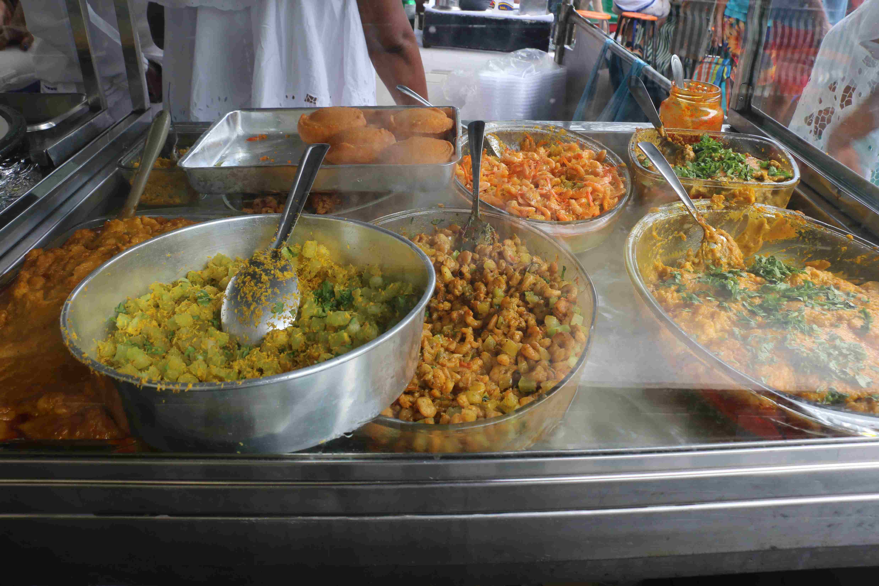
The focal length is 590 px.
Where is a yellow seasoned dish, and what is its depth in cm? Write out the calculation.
Location: (219, 357)
Endpoints: (98, 346), (417, 296)
Size in pixels = sqrt((417 - 98)**2 + (346 - 296)**2) = 323 px
True size ~ 29.8 cm
Distance = focal length * true size / size in pixels = 590 * 29.8 / 323 = 54.4 cm
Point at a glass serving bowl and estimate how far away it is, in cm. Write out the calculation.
Location: (519, 418)
Endpoints: (468, 452), (514, 218)
Size in pixels = sqrt((514 - 468)**2 + (452 - 218)**2) = 238 px
True size ~ 21.3 cm
Distance = focal length * true size / size in pixels = 590 * 21.3 / 238 = 52.8 cm
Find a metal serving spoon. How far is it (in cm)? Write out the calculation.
Location: (271, 270)
Endpoints: (243, 342), (318, 143)
Size in pixels = sqrt((318 - 243)**2 + (342 - 143)**2) = 213 px
True size ~ 20.2 cm
Distance = focal length * true size / size in pixels = 590 * 20.2 / 213 = 56.0 cm
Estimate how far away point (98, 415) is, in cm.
51.5
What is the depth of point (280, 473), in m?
0.51
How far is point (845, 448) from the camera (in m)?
0.54
